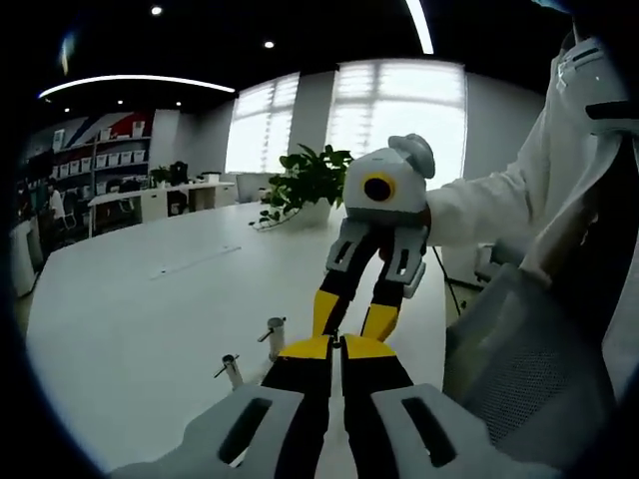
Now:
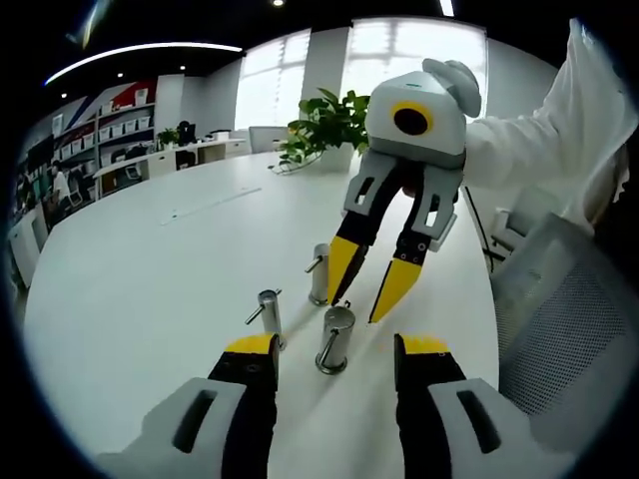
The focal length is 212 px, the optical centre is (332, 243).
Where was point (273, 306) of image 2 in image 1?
[233, 367]
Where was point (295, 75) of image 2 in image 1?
[283, 119]
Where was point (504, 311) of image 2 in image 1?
[459, 362]
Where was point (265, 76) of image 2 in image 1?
[255, 119]
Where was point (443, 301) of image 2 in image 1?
hidden
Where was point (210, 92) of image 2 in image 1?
[203, 132]
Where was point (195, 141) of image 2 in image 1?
[186, 181]
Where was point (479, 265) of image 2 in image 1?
[439, 318]
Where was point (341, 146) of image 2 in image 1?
[318, 201]
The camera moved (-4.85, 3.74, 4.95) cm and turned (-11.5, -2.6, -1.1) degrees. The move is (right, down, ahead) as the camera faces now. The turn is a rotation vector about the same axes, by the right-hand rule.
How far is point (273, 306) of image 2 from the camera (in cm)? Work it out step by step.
In image 1: (233, 367)
Lens distortion: too large to triangulate
Depth ≈ 13.7 cm
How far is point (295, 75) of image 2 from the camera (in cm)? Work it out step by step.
In image 1: (283, 119)
Lens distortion: too large to triangulate
Depth ≈ 246.1 cm
